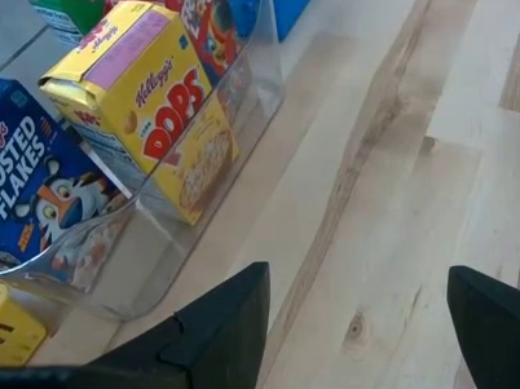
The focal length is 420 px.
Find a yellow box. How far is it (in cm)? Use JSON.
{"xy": [127, 87], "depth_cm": 20.7}
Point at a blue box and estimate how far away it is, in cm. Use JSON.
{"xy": [5, 184], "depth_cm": 21.3}
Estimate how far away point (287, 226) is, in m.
0.290
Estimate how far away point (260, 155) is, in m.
0.327
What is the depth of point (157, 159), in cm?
24.1
